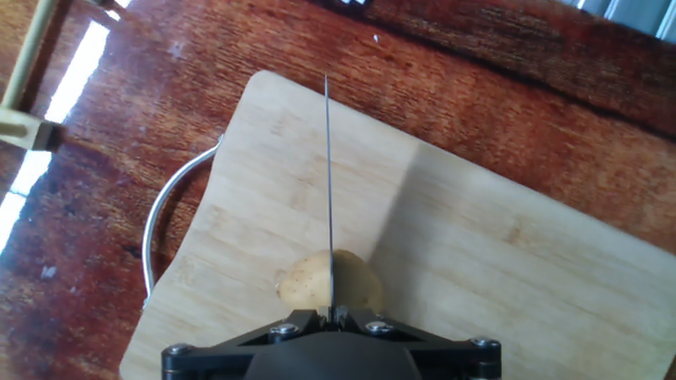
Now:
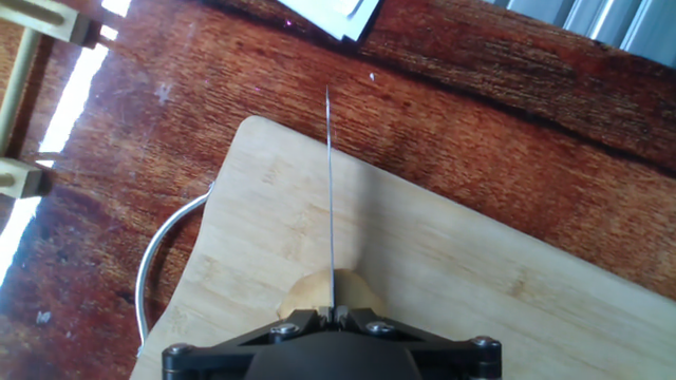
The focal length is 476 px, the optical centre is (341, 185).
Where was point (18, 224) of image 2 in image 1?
[27, 177]
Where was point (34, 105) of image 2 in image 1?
[48, 61]
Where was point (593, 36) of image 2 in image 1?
[579, 5]
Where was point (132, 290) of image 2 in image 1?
[139, 244]
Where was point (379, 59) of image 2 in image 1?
[383, 23]
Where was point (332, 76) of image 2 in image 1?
[338, 37]
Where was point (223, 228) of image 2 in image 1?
[232, 178]
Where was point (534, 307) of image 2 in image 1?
[530, 254]
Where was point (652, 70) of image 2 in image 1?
[632, 36]
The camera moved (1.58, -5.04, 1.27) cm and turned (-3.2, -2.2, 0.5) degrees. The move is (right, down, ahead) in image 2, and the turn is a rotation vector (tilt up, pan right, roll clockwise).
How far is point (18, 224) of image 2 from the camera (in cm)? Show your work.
Same point in image 1: (27, 177)
Lens distortion: small
Without the rotation = (27, 177) rotated by (3.2, 2.2, -0.5) degrees = (52, 153)
Shift in y = 153 - 224 = -71 px
Pixels from centre = 153 - 185 = -32 px
Depth = (focal length * move down - pixels from centre * move ahead) / shift = (476 * (-5.04) - (-32) * 1.27) / (-71) = (-2399.04 - (-40.64)) / (-71) = -2358.4 / (-71) = 33.2 cm
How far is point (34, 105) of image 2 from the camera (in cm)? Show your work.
Same point in image 1: (48, 61)
Lens distortion: small
Without the rotation = (48, 61) rotated by (3.2, 2.2, -0.5) degrees = (67, 38)
Shift in y = 38 - 105 = -67 px
Pixels from centre = 38 - 185 = -147 px
Depth = (focal length * move down - pixels from centre * move ahead) / shift = (476 * (-5.04) - (-147) * 1.27) / (-67) = (-2399.04 - (-186.69)) / (-67) = -2212.35 / (-67) = 33.0 cm
